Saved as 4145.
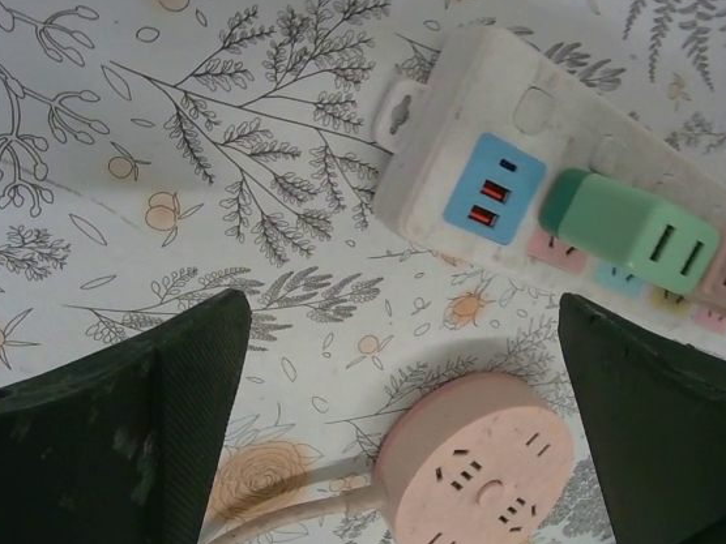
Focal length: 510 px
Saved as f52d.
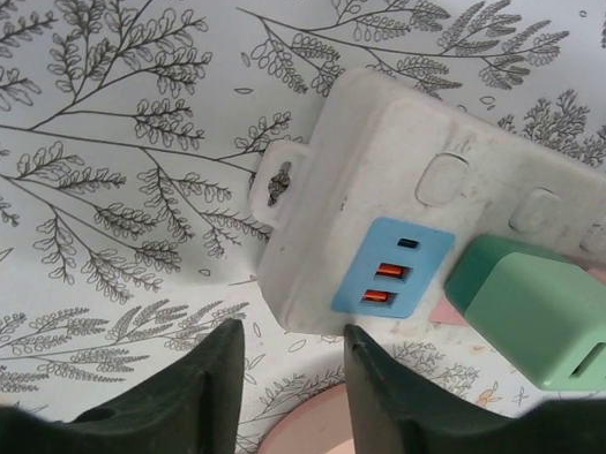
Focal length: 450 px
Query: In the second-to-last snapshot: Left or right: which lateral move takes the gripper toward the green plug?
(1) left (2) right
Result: 2
